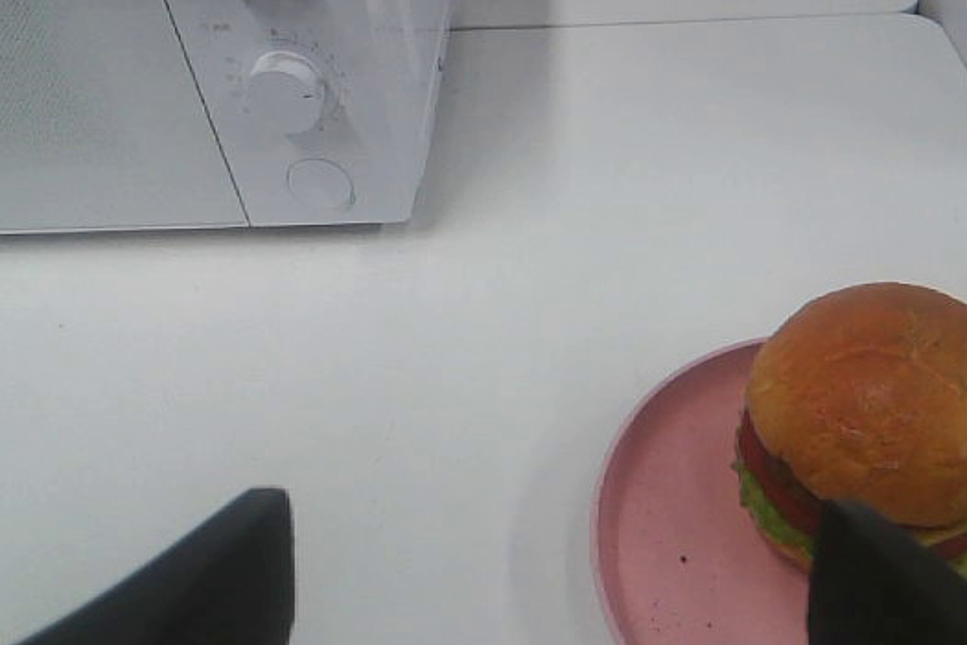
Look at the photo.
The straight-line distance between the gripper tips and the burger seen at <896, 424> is 22.5 cm.
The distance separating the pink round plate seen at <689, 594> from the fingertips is 26.9 cm.
